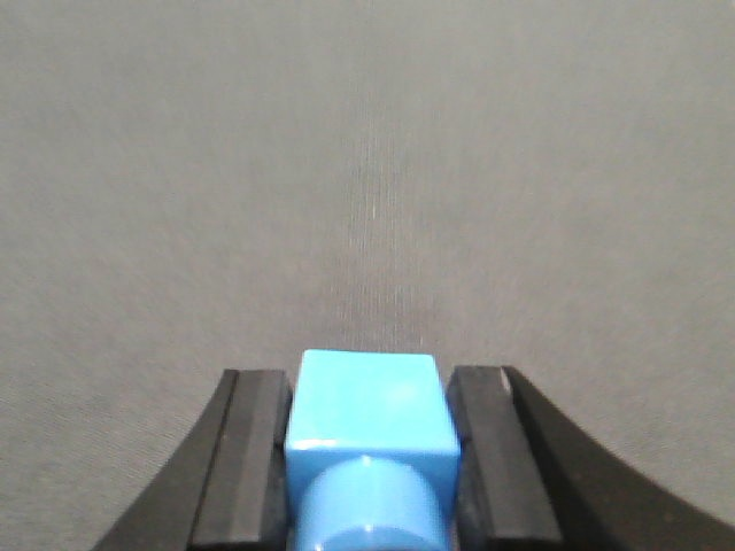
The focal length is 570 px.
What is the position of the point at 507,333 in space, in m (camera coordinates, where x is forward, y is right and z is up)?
(0.332, 0.083, -0.044)

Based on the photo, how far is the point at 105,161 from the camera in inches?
15.85

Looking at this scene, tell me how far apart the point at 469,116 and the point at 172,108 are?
23.4 centimetres

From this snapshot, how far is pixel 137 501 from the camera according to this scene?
0.079 metres

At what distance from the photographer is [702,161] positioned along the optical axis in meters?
0.443

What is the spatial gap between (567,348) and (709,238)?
5.85 inches

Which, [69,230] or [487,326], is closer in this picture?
[487,326]

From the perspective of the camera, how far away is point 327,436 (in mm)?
92

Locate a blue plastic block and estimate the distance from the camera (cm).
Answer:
[369,420], 9.7 cm

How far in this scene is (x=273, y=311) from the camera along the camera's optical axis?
1.094 feet

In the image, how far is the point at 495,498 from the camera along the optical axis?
8.0 cm

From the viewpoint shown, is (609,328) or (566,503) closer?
(566,503)

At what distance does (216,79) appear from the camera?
472 mm

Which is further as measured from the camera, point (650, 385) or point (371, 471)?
point (650, 385)

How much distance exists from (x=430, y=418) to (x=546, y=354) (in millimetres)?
246

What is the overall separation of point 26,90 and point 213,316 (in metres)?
0.267

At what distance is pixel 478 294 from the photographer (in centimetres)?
34.9

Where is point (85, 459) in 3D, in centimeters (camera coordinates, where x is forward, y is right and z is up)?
(27.4, -13.4, -9.7)
